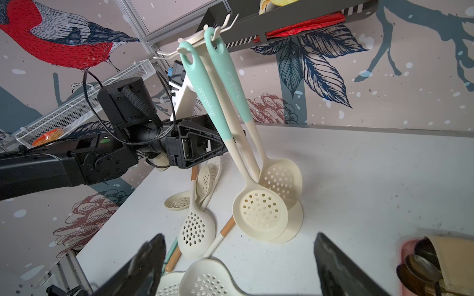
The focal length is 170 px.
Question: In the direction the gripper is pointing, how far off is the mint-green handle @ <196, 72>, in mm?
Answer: 122 mm

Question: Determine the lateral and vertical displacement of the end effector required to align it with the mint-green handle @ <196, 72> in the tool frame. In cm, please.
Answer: left 4.4 cm / up 7.5 cm

